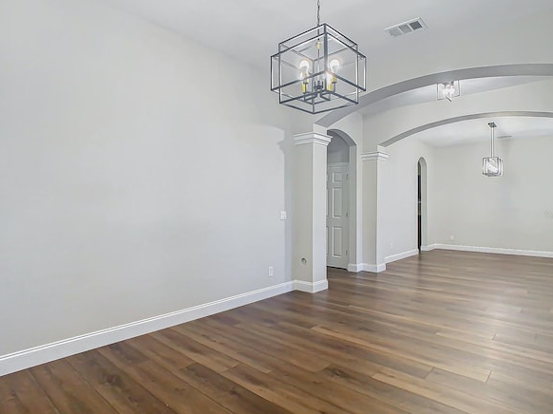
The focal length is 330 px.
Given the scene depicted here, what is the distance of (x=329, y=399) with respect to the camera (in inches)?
83.8

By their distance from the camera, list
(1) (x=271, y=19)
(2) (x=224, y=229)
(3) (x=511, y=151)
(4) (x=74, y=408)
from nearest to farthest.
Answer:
(4) (x=74, y=408), (1) (x=271, y=19), (2) (x=224, y=229), (3) (x=511, y=151)

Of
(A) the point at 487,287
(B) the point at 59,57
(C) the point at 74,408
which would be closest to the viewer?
(C) the point at 74,408

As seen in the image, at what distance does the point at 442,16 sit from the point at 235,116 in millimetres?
2407

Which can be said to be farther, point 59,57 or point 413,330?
point 413,330

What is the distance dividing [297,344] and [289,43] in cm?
312

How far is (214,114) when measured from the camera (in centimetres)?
394

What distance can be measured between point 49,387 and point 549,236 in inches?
407

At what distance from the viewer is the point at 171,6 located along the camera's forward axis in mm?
3117

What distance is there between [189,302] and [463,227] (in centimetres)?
867

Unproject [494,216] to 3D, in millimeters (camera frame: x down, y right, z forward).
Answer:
(253, 5942, 9059)

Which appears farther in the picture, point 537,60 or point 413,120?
point 413,120

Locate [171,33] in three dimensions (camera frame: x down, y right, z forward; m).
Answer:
(-1.82, -1.11, 3.55)

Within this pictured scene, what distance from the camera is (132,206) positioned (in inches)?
126

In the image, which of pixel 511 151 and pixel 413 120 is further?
pixel 511 151

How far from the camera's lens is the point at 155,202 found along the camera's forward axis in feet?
11.0

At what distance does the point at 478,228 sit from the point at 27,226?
1017cm

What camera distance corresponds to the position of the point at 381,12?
316cm

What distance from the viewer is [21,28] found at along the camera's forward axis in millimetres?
2613

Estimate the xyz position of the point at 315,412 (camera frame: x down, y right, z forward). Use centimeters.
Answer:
(125, 24, 199)

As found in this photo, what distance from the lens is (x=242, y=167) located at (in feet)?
13.9

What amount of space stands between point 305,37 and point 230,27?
79 centimetres

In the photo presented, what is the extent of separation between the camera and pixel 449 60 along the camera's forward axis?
139 inches
